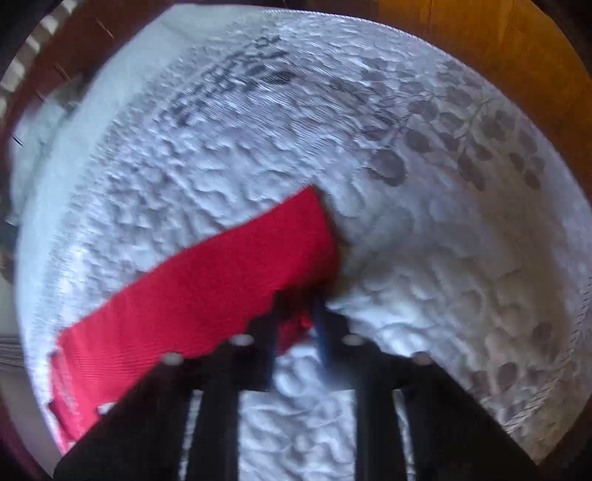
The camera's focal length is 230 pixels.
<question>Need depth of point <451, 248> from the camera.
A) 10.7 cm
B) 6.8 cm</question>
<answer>A) 10.7 cm</answer>
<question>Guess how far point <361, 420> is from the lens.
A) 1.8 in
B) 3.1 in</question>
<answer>A) 1.8 in</answer>
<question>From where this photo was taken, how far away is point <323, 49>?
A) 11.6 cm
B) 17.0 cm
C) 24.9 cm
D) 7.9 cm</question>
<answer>B) 17.0 cm</answer>
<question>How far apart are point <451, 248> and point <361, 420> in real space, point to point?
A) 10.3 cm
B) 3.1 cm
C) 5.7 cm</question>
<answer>A) 10.3 cm</answer>
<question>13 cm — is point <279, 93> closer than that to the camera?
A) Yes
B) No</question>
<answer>B) No</answer>
